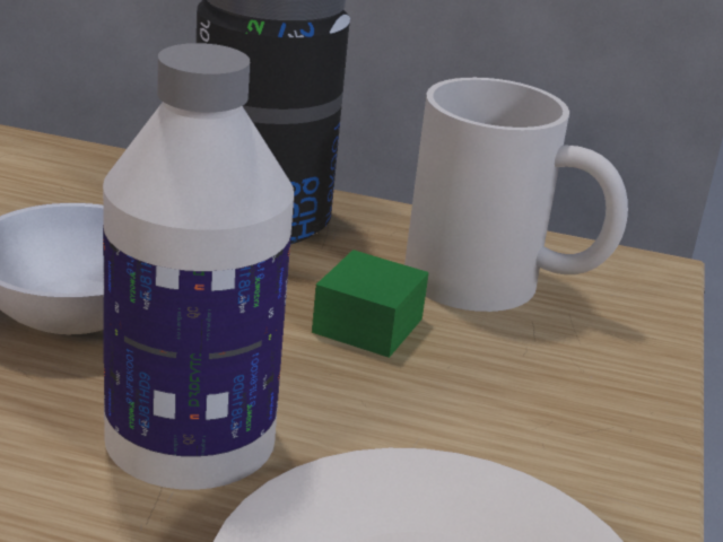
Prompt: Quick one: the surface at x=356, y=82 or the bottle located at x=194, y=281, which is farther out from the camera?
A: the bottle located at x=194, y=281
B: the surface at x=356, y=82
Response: B: the surface at x=356, y=82

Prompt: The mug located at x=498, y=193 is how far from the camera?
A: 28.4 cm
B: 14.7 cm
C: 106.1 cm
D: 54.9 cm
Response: D: 54.9 cm

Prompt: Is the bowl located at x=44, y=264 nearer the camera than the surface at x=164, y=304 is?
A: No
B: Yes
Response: A: No

